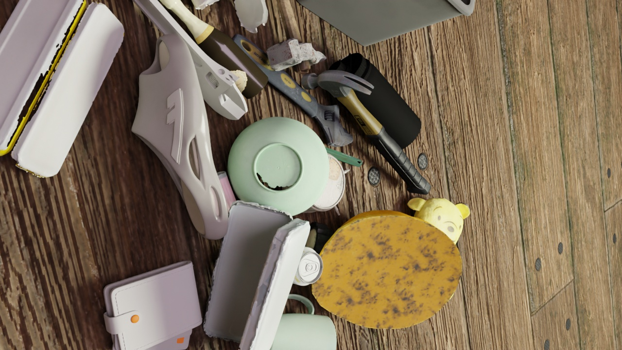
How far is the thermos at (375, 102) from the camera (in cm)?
78.6
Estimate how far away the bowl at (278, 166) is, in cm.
62.7
